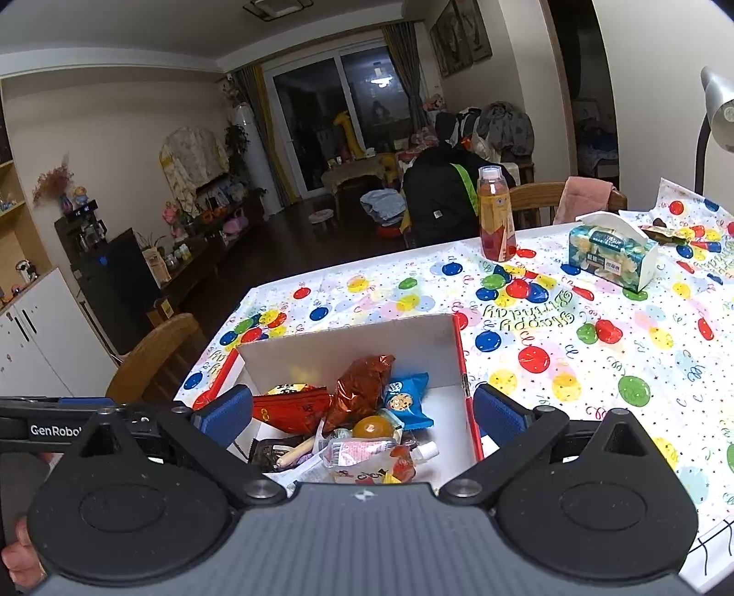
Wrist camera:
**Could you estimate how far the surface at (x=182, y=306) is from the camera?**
Around 279.5 cm

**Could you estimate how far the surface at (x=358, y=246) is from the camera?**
Around 285.2 cm

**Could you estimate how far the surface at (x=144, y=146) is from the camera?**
Around 263.7 cm

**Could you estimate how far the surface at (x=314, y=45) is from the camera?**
Around 394.2 cm

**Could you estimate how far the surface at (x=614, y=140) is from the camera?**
Around 271.4 cm

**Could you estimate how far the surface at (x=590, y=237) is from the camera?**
Around 50.0 cm

